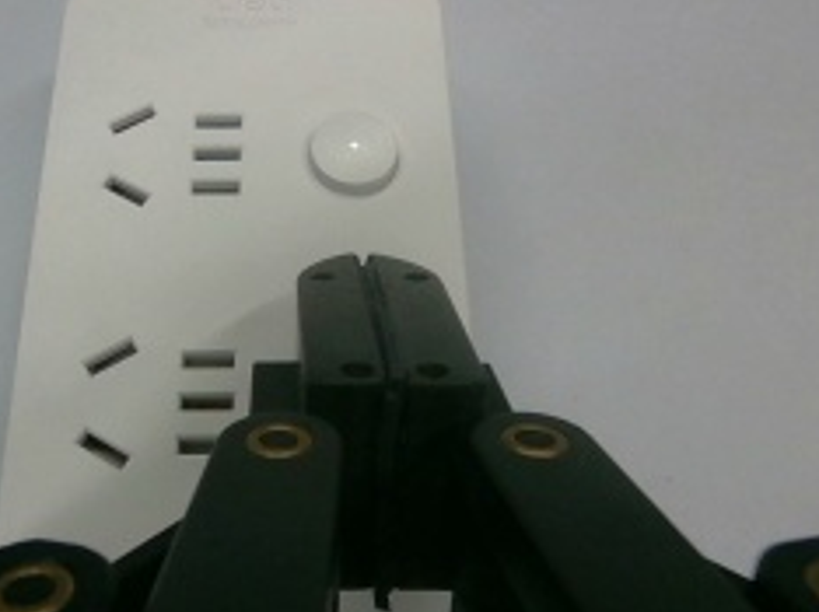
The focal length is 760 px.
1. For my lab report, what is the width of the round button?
Side to side, the width of the round button is about 1.5 cm.
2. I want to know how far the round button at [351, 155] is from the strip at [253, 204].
Measured in 3D, the distance from the round button to the strip is 1.8 cm.
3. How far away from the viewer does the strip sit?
The camera sees the strip at a depth of 12.5 cm.
